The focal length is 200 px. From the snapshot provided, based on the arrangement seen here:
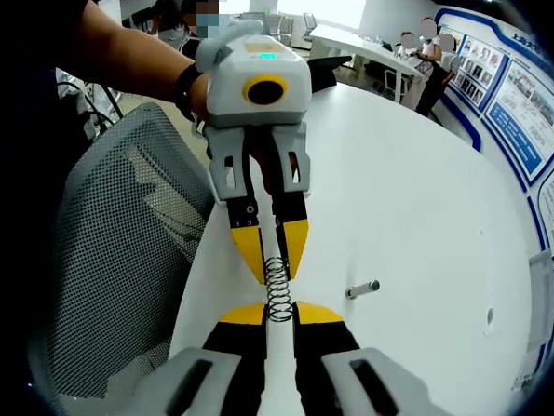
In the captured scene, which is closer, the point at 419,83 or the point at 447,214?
the point at 447,214

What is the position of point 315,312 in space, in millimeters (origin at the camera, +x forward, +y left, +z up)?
(96, -21, -57)

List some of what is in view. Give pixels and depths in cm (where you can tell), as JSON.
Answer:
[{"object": "bare metal pin", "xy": [363, 288], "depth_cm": 17.8}, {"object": "spring", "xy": [277, 290]}, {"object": "mesh chair", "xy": [120, 250]}]

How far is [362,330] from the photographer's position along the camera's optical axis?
189 mm

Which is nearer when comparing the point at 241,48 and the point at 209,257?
the point at 241,48

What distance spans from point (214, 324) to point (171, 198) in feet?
0.524

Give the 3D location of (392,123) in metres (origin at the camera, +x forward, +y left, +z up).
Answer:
(0.439, -0.318, 0.236)

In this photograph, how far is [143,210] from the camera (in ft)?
0.609

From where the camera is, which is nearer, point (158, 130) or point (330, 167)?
point (158, 130)

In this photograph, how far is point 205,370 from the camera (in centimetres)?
4.4

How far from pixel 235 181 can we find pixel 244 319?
0.097 metres

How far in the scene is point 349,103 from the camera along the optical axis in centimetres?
46.2

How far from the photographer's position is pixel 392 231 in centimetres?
26.5

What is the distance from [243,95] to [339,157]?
26.4 cm

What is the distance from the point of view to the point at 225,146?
14.3 centimetres

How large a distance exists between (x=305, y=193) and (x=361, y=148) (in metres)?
0.271

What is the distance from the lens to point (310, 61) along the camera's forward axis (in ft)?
1.114

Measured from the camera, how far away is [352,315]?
0.201 meters
